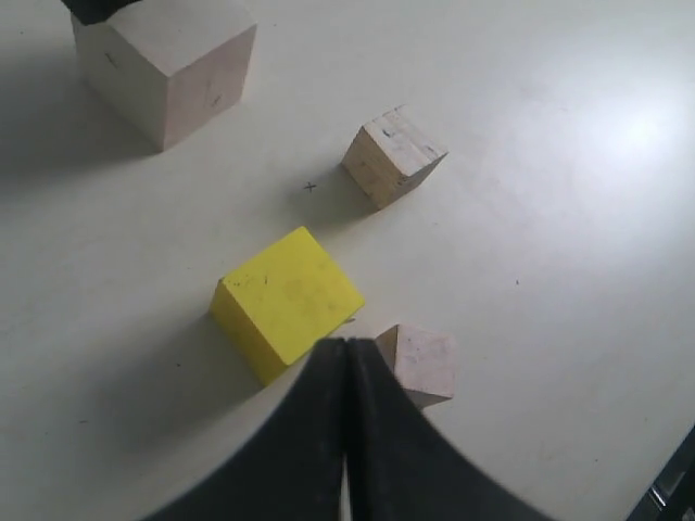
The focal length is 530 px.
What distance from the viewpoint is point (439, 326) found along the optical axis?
0.39 m

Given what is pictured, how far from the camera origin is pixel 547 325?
16.45 inches

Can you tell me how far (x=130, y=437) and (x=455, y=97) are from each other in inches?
15.03

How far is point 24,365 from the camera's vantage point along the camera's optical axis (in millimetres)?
293

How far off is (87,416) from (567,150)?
453 mm

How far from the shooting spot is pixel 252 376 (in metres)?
0.33

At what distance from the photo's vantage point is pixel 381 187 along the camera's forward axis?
397 millimetres

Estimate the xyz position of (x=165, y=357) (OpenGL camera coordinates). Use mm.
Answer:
(-106, -72, -317)

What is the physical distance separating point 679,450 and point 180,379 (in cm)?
36.8

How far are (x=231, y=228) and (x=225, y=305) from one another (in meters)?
0.08

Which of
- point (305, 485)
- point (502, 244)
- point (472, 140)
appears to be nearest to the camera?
point (305, 485)

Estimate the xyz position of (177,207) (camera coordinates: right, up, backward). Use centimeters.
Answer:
(-11.3, 1.9, -36.1)

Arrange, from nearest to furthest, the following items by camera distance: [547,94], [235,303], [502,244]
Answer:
[235,303] → [502,244] → [547,94]

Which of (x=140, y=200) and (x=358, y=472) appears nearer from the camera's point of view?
(x=358, y=472)

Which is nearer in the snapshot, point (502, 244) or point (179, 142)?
point (179, 142)

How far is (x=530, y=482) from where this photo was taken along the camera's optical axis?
0.36m

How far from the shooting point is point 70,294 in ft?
1.03

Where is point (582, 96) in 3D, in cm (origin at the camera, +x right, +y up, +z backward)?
(24.5, 14.5, -55.8)

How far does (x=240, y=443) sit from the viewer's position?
311 millimetres

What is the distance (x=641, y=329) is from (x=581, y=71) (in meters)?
0.28

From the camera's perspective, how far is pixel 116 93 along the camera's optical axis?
0.36 m

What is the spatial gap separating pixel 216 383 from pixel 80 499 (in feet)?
0.28

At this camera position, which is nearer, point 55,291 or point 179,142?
point 55,291
